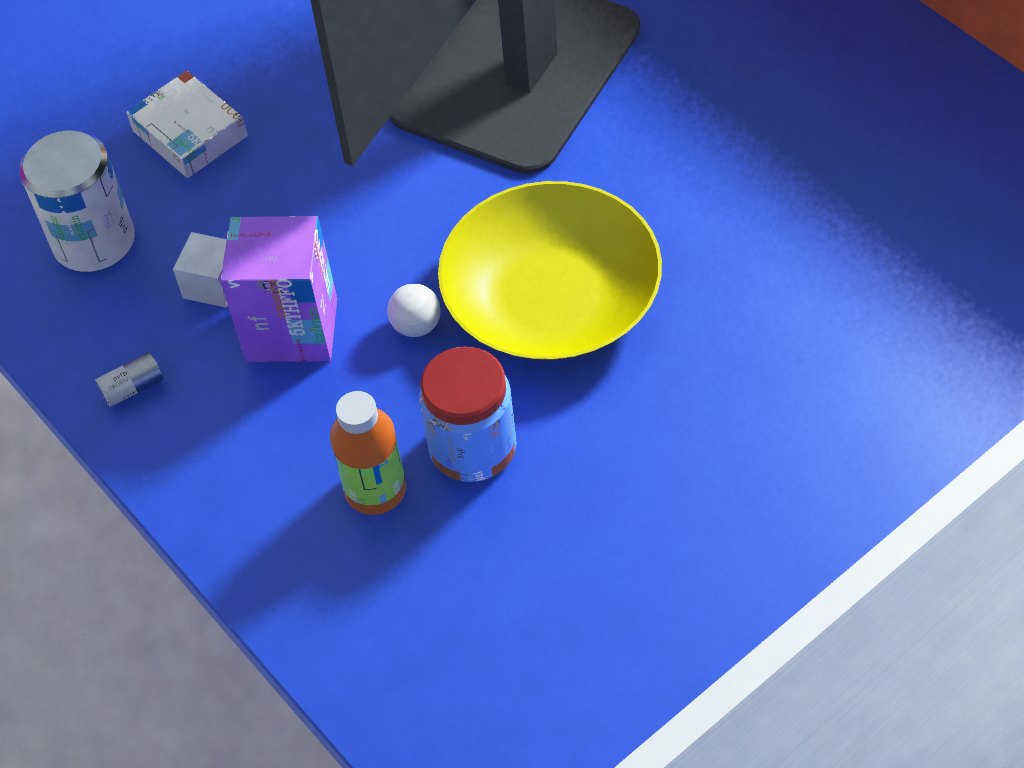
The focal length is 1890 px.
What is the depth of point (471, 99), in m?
1.72
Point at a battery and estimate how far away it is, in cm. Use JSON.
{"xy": [129, 379], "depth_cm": 155.6}
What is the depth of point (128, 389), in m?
1.56
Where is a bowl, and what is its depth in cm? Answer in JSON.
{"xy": [550, 270], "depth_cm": 161.6}
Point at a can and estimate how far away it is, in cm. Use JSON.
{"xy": [78, 200], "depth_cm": 157.1}
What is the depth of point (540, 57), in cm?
171.5
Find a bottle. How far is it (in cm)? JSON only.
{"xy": [367, 455], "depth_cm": 142.7}
